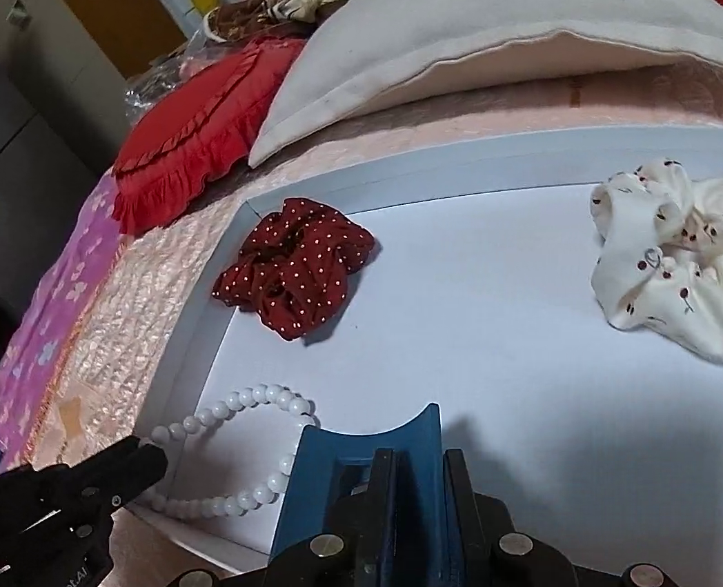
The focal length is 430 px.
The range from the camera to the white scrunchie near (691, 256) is 11.6 cm.
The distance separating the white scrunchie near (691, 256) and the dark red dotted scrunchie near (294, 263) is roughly 17.5 cm.
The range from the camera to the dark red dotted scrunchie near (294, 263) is 21.2 cm.
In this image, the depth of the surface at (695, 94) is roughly 20.6 cm.
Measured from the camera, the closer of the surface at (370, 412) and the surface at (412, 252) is the surface at (370, 412).
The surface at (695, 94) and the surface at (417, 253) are 23.6 cm apart.
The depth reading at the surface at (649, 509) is 9.9 cm.
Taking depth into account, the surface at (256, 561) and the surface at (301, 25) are 81.0 cm apart.
